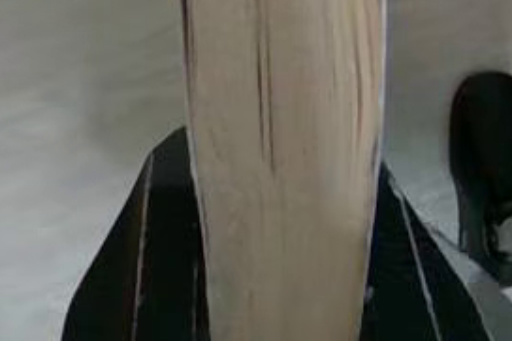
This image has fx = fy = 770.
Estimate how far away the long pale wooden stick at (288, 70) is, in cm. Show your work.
Actual size ≈ 1.7 cm
Opposite edges: (189, 74), (380, 68)
Size in the image = √((380 − 189)² + (74 − 68)²) = 191 px
Distance = focal length × actual size ÷ size in the image = 770 × 1.7 ÷ 191 = 6.9 cm
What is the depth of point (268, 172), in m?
0.07
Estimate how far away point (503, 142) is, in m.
0.62
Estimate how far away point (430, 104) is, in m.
0.65
